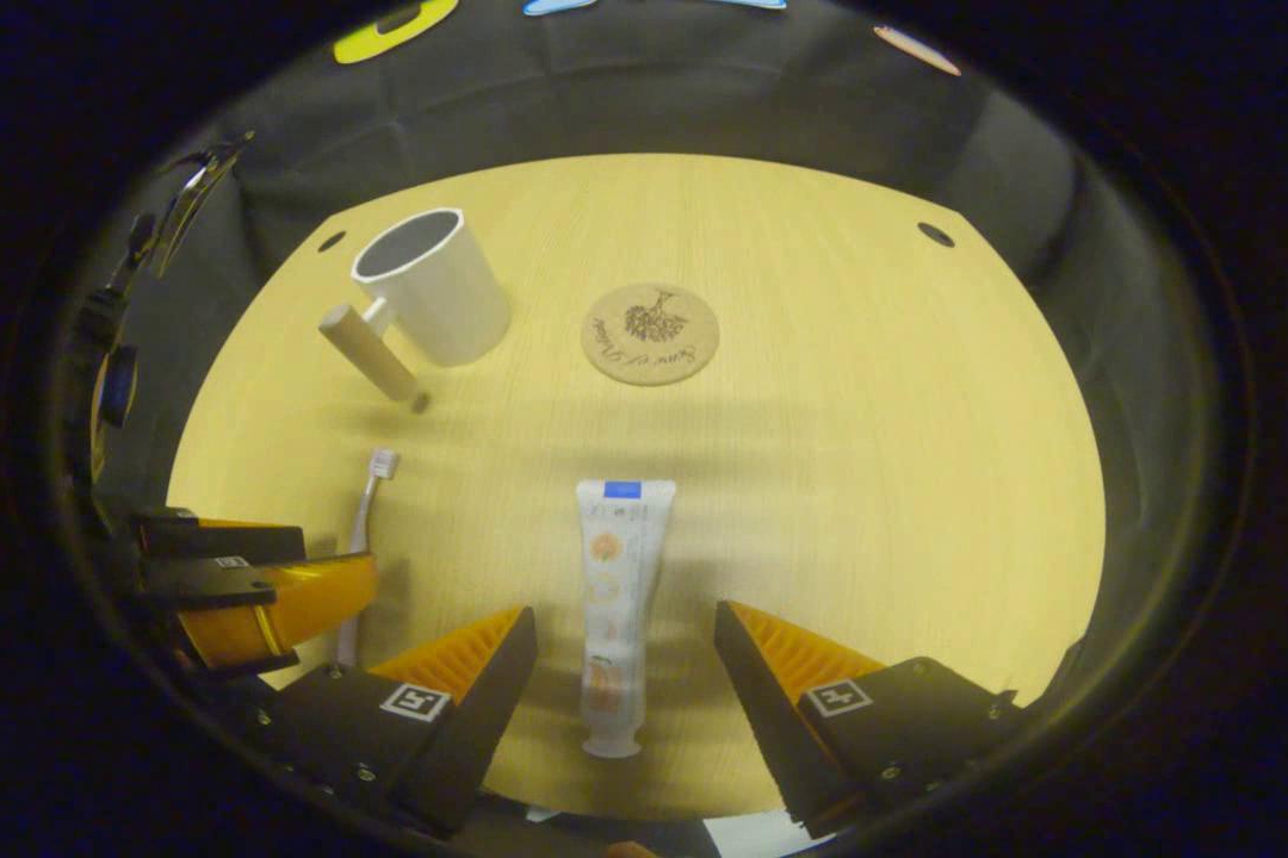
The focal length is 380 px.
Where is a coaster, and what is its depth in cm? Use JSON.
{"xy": [651, 325], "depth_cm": 23.5}
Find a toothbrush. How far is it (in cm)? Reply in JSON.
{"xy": [381, 466], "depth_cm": 20.0}
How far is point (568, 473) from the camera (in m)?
0.199
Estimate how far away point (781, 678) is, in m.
0.082
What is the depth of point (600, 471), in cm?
19.9
